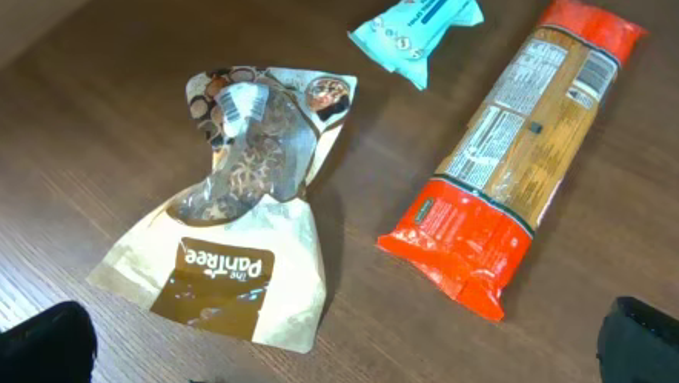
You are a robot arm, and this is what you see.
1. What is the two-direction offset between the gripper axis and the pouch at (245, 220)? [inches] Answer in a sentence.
To line the gripper up with the pouch at (245, 220) in its own frame, it should move 3.3 inches to the left and 5.1 inches down.
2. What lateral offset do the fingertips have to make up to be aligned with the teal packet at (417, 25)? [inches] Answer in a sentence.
The TCP must translate sideways to align with the teal packet at (417, 25), by 1.9 inches to the right.
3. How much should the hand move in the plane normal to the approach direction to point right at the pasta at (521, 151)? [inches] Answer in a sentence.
To line the gripper up with the pasta at (521, 151) in its own frame, it should move 4.8 inches to the right and 3.7 inches down.
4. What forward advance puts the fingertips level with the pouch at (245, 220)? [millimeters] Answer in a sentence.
Projected onto the approach axis, the distance from the fingertips to the pouch at (245, 220) comes to 229 millimeters.
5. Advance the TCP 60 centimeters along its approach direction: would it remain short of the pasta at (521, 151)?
no
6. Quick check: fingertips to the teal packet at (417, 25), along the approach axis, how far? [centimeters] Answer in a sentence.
The approach depth from the fingertips to the teal packet at (417, 25) is about 36.3 centimeters.
